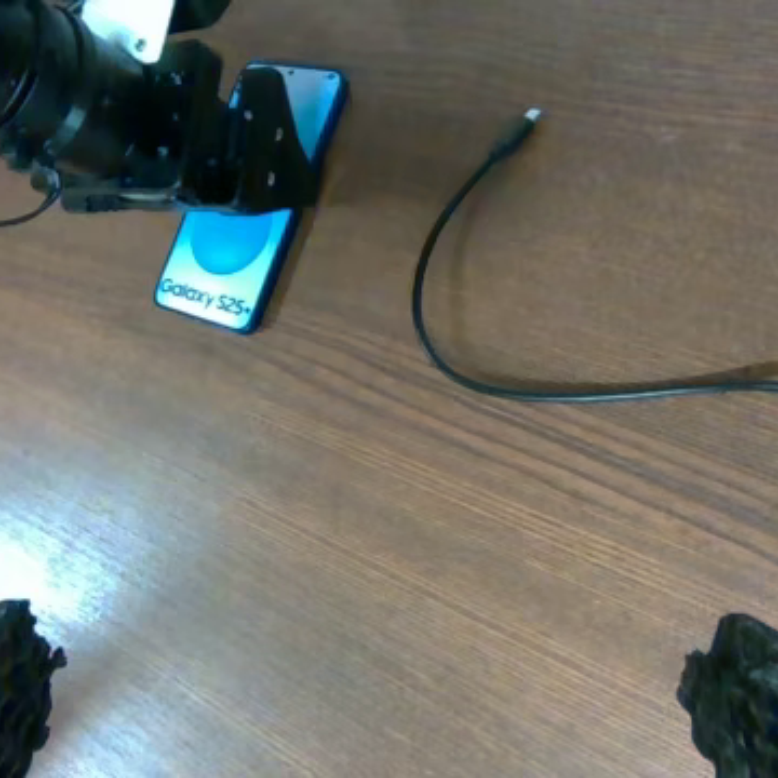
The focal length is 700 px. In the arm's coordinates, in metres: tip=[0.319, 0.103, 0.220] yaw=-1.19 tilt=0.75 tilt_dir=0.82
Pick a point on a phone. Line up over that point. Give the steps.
Phone: at (227, 256)
Going straight down, the gripper lands at: (573, 583)
Error right in the picture: about -0.178 m
Error up in the picture: about 0.174 m
Picture right, in the arm's axes = (cos(yaw), sin(yaw)) = (cos(-1.19), sin(-1.19)) = (0.372, -0.928)
Picture up, in the arm's axes = (-sin(yaw), cos(yaw)) = (0.928, 0.372)
Move = error right * picture right + error up * picture up = -0.178 * (0.372, -0.928) + 0.174 * (0.928, 0.372) = (0.095, 0.230) m
New position = tip + move = (0.319, 0.103) + (0.095, 0.230) = (0.414, 0.333) m
Length of the move = sqrt(0.095^2 + 0.230^2) = 0.249 m
Lined up before moving (within 0.02 m)? 0.249 >= 0.02, so no
